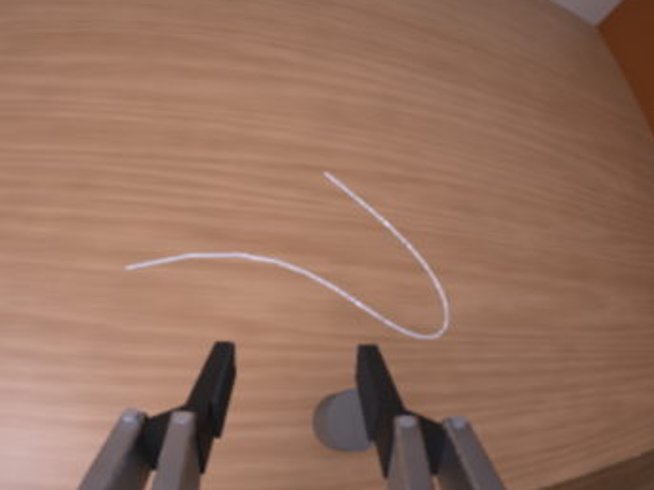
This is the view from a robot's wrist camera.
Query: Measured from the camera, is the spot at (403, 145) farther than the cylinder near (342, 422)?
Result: Yes
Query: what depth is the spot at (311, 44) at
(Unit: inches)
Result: From the lens, the spot at (311, 44) is about 20.9 inches away.
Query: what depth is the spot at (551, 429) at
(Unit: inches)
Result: The distance from the camera to the spot at (551, 429) is 16.8 inches.
